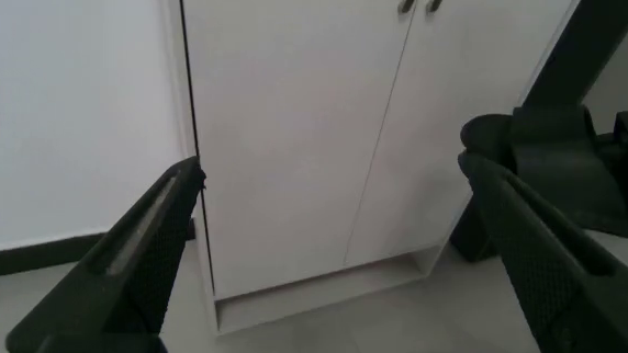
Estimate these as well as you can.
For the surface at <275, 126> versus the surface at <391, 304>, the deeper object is the surface at <391, 304>.
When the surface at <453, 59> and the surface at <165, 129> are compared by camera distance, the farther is the surface at <165, 129>.
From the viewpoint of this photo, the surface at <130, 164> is 604 mm away.
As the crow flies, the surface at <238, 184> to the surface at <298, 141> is 84 mm.
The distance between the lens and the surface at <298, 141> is 408 mm.
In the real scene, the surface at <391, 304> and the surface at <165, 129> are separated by 551 mm, point to point.
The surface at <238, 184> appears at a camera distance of 411 mm.
